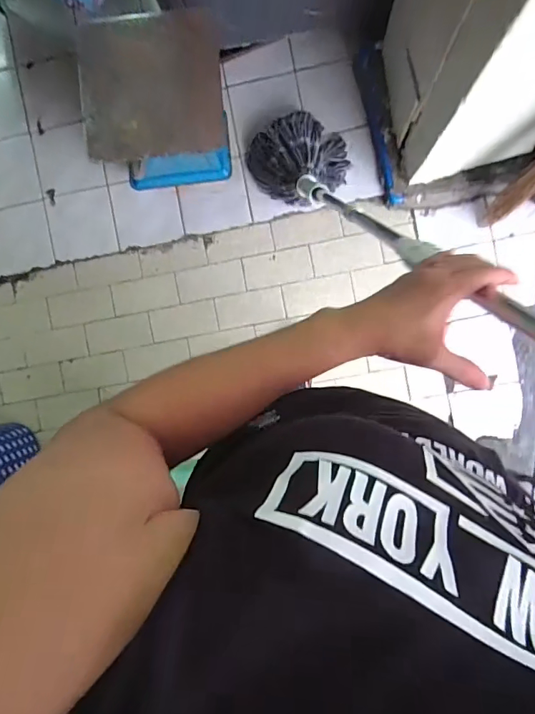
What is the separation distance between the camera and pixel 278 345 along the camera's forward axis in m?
0.389

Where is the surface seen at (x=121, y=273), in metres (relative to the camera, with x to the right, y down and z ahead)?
(-0.422, -0.241, 1.330)

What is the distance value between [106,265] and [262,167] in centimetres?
52.0

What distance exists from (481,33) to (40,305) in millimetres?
1220

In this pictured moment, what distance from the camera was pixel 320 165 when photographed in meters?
1.245

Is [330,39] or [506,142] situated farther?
[330,39]

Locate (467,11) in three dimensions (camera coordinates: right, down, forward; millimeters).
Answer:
(319, -552, 735)

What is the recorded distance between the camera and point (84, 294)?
4.366ft

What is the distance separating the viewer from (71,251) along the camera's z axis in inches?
52.03

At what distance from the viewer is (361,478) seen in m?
0.234

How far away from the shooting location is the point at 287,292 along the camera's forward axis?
4.309ft

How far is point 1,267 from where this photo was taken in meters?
1.340

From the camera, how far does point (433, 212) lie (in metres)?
1.274

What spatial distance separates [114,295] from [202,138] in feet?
1.721

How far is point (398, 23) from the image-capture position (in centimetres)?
110.5

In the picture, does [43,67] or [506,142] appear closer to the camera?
[506,142]

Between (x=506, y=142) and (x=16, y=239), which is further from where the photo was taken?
(x=16, y=239)

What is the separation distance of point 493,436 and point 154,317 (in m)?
1.010

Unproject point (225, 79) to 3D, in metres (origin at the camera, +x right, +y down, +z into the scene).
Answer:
(-0.116, -0.769, 1.277)

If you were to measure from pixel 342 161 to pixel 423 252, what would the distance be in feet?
2.748

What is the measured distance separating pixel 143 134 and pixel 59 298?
1.831ft
